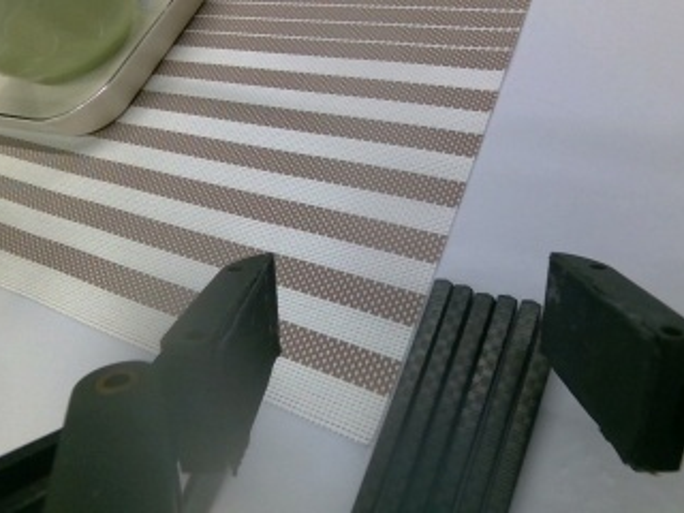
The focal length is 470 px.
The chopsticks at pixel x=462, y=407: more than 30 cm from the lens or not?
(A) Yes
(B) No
B
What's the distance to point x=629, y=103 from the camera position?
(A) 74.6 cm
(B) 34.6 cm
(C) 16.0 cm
C
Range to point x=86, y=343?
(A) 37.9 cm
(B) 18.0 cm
B
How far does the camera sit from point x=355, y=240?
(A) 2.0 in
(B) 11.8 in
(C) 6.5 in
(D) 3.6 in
C
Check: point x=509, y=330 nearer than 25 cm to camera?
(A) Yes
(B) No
A
